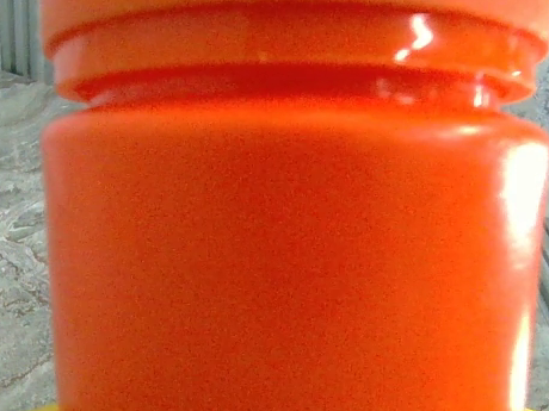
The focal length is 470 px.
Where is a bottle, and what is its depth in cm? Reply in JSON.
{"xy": [292, 303], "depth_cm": 4.5}
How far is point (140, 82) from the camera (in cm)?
4.9
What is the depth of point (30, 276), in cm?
33.5
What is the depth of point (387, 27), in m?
0.045
